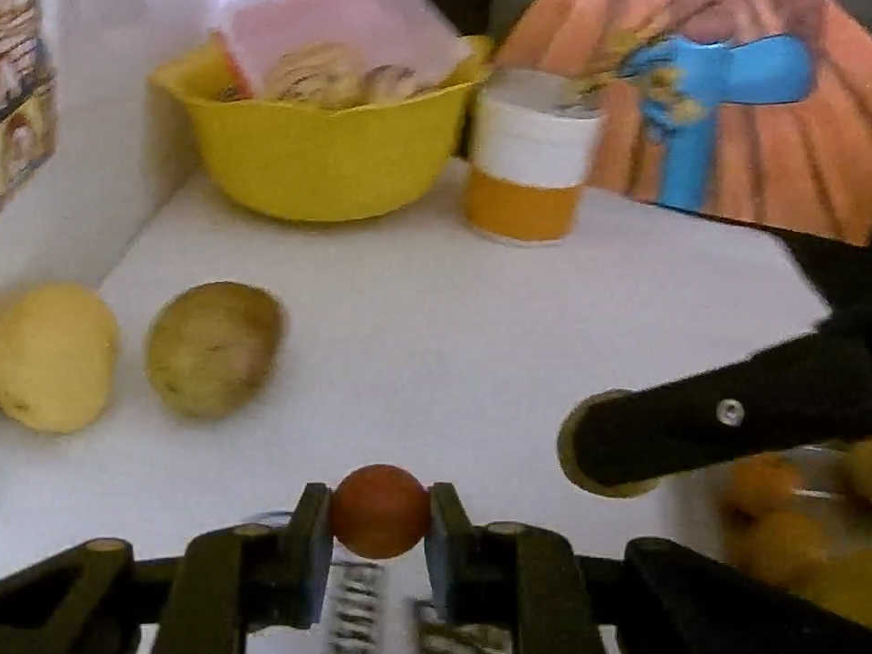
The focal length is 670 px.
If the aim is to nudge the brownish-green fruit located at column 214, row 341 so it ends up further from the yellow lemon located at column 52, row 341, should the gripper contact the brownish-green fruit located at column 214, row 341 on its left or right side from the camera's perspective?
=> left
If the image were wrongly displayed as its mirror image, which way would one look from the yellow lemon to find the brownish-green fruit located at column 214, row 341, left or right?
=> left
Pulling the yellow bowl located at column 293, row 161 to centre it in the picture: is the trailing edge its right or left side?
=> left
